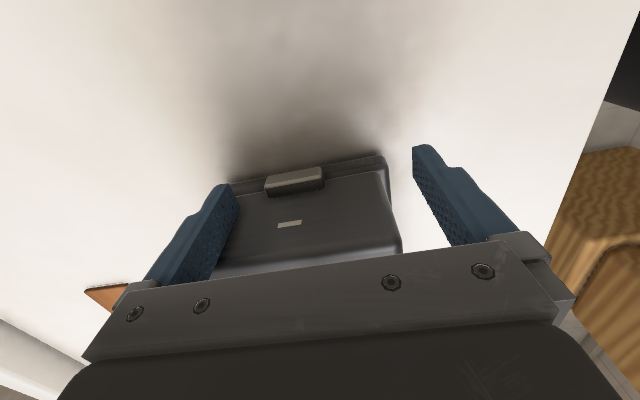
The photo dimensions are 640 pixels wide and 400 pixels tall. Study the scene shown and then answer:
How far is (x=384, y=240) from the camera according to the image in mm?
118

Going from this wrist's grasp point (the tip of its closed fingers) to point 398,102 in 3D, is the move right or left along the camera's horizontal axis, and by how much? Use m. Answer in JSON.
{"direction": "right", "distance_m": 0.053}

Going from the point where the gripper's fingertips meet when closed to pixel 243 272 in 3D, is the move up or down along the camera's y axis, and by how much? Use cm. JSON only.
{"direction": "down", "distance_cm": 5.0}

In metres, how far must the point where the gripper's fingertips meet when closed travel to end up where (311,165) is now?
0.047

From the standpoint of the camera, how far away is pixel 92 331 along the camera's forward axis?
0.370m

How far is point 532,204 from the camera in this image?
216 millimetres

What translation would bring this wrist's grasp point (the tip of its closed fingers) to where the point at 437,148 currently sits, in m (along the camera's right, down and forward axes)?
(0.088, -0.026, 0.033)

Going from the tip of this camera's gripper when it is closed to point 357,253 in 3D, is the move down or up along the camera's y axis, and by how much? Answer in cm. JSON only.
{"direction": "down", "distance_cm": 3.8}

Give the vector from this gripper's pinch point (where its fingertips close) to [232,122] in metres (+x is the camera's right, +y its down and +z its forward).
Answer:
(-0.062, -0.043, 0.026)

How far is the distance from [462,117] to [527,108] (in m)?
0.042

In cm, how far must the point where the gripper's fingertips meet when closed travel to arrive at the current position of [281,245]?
4.7

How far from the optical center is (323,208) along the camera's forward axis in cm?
14.7

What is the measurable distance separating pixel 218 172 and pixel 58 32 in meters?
0.120

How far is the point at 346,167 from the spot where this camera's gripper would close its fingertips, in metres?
0.034

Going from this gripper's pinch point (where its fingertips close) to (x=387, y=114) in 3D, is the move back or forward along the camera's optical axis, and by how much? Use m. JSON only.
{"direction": "forward", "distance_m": 0.020}

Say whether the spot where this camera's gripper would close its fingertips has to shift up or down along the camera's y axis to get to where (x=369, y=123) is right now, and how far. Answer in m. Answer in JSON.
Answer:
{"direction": "up", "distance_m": 0.041}

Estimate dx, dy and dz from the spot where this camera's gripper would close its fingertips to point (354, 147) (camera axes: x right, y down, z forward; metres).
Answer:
(0.027, -0.027, 0.035)

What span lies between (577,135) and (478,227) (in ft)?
0.558

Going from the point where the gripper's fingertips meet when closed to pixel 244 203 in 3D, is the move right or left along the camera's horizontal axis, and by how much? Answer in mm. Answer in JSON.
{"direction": "left", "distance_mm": 51}

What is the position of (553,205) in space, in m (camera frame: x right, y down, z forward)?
(0.200, 0.005, 0.216)
